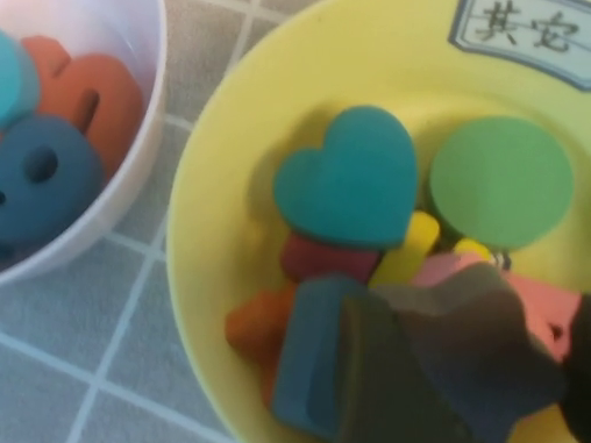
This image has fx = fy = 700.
The estimated width of the green disc is 33 mm.
Depth comparison of the bowl and the dark-brown star: the farther is the bowl.
The distance between the lens and the green disc is 175 mm.
